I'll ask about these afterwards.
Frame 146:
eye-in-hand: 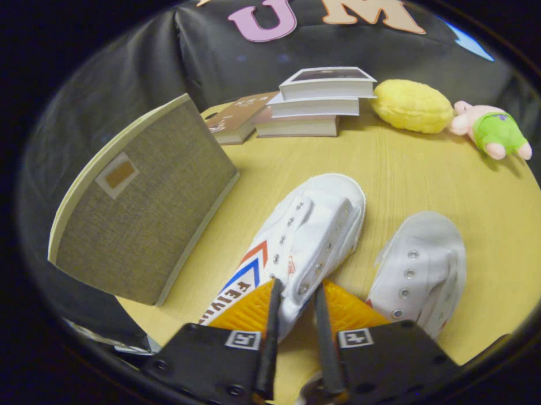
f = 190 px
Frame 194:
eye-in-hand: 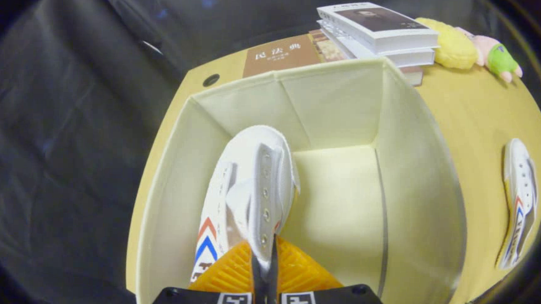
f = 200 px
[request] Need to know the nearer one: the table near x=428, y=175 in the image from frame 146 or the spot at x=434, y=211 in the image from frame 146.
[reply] The spot at x=434, y=211 in the image from frame 146
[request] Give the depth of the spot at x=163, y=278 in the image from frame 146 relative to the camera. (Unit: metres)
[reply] 0.206 m
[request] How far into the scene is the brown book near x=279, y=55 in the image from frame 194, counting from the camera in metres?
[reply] 0.412 m
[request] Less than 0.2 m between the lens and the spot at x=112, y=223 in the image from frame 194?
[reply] Nope
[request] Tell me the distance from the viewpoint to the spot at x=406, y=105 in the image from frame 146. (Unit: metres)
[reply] 0.212 m
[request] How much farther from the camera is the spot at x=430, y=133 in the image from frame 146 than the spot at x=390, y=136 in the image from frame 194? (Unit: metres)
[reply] 0.053 m
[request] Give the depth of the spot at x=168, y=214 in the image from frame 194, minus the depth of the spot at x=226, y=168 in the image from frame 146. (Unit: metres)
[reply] -0.137 m
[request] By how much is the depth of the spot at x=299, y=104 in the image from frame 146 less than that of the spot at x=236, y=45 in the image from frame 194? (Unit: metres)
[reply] 0.359 m
